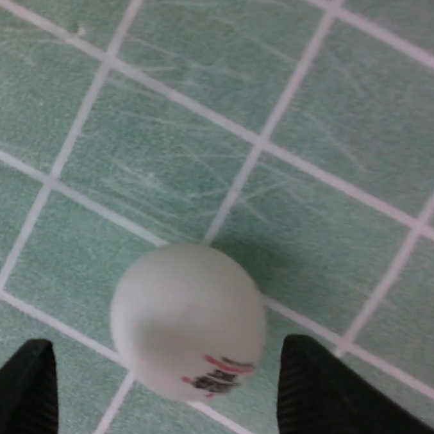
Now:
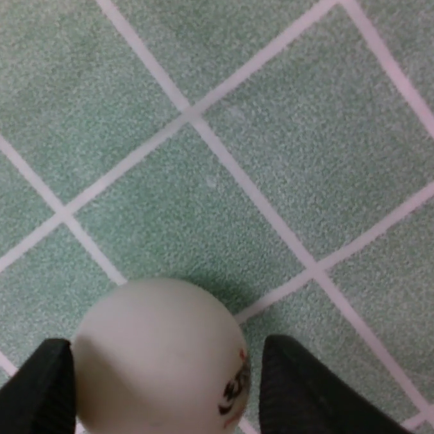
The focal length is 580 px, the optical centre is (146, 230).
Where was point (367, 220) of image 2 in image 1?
out of view
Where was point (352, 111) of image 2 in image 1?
out of view
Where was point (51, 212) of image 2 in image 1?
out of view
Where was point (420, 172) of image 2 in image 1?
out of view
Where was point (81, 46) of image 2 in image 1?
out of view
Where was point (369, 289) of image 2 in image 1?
out of view
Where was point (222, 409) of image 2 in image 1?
moved
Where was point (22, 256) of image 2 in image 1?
out of view
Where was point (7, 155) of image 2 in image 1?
out of view
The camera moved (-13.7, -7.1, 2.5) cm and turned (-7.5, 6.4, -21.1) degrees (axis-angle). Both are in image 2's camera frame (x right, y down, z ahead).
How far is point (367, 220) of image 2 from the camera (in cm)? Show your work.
Match in image 1: out of view, so can't triangulate
Depth ≈ 13.7 cm
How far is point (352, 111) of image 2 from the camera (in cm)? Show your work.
Match in image 1: out of view, so can't triangulate
Depth ≈ 13.0 cm
